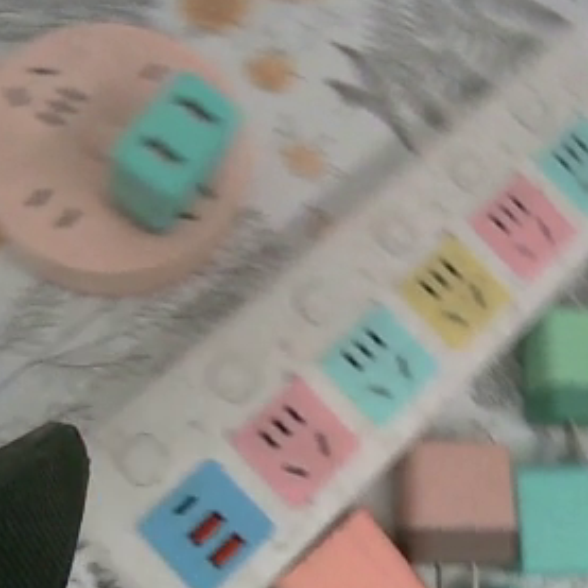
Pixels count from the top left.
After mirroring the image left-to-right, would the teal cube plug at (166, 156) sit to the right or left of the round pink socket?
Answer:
Left.
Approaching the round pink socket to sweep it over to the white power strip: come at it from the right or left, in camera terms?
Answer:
Left.
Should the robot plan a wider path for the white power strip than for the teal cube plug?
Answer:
Yes.
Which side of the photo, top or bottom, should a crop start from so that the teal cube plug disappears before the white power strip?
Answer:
Top.
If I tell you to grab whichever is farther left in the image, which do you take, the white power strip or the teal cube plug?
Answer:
The teal cube plug.
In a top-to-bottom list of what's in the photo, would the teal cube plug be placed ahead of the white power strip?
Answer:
Yes.
